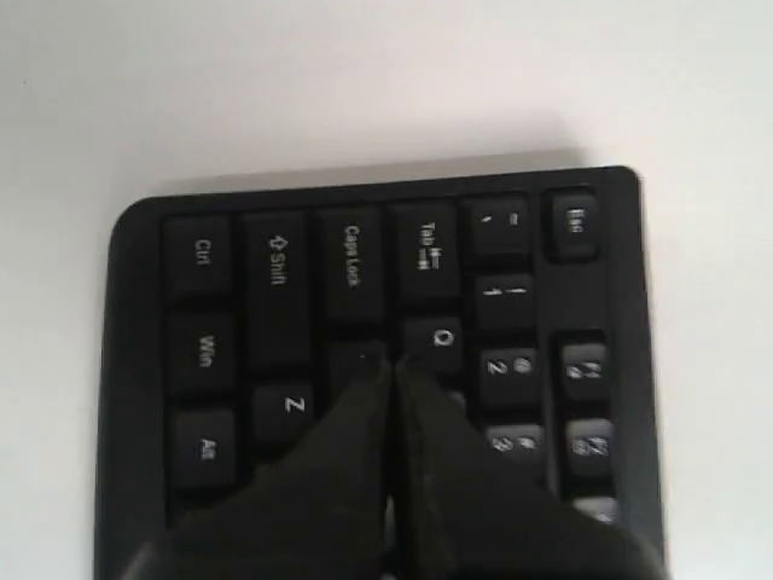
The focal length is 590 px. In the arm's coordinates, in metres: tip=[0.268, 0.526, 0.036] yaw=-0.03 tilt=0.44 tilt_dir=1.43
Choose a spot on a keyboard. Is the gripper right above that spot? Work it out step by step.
Keyboard: at (279, 266)
Where the gripper would land: (379, 398)
Offset right in the image ≈ -0.026 m
Offset up in the image ≈ 0.035 m
Image right, in the arm's axes = (cos(yaw), sin(yaw)) = (cos(-0.03), sin(-0.03)) = (1.000, -0.030)
Image up, in the arm's axes = (-sin(yaw), cos(yaw)) = (0.030, 1.000)
Move = offset right · image right + offset up · image up = -0.026 · (1.000, -0.030) + 0.035 · (0.030, 1.000) = (-0.025, 0.036) m
Goal = tip + move = (0.268, 0.526) + (-0.025, 0.036) = (0.243, 0.562) m
Distance to move = √((-0.025)² + 0.036²) = 0.044 m
Lined up (within 0.02 m)? 0.044 ≥ 0.02, so no
